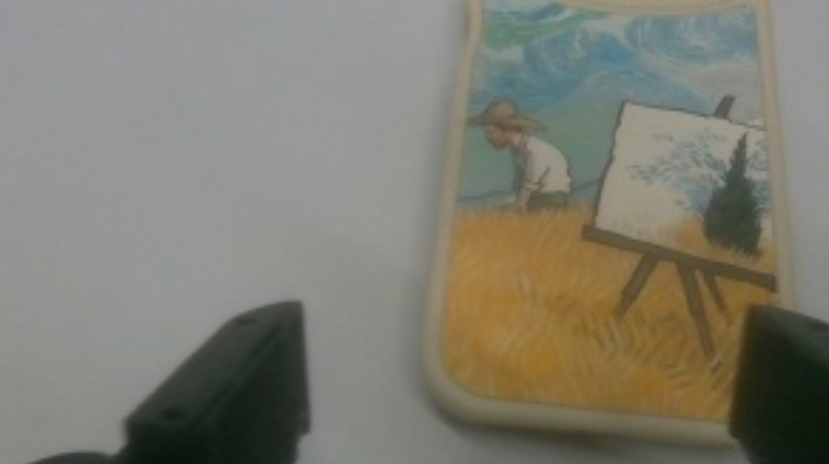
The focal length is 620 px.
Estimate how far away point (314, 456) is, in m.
0.139
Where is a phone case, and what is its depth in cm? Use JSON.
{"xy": [613, 246], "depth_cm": 13.9}
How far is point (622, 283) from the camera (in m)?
0.136
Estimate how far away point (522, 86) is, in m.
0.156
